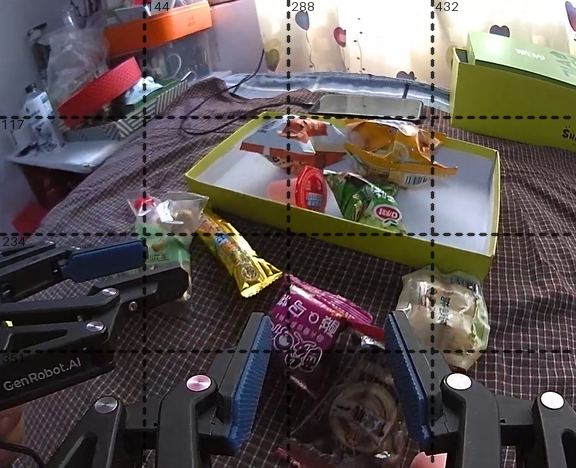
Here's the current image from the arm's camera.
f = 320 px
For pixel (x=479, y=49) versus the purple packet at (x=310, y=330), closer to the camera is the purple packet at (x=310, y=330).
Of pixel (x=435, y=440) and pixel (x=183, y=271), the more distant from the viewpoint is pixel (x=183, y=271).
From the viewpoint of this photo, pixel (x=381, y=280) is 22 cm away.
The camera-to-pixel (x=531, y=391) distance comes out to 14 cm.
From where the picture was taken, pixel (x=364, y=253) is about 24 cm away.
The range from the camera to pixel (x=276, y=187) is 27 cm.
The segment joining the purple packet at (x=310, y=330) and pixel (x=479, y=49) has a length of 41 cm.
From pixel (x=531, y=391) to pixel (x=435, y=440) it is 15 cm.
